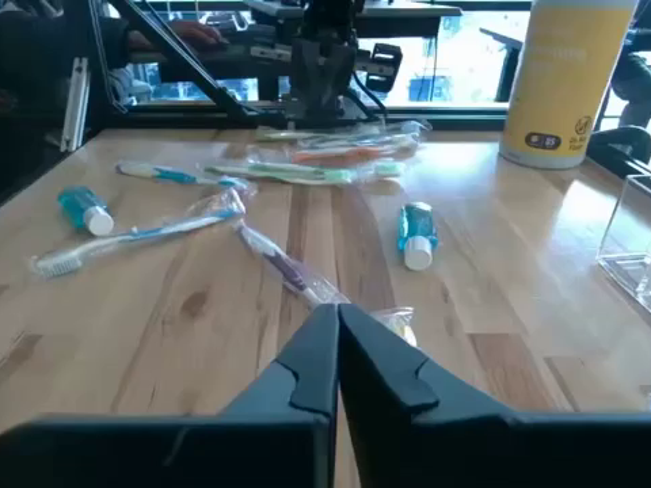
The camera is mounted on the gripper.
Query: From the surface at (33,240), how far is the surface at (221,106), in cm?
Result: Close to 38.7cm.
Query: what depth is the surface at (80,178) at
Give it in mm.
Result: 522mm or so.
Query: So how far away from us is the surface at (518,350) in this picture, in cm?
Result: That's 30.4cm.
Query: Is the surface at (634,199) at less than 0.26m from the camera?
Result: No.
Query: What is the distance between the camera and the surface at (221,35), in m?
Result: Close to 1.013m.
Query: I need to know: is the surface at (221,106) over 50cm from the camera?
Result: Yes.
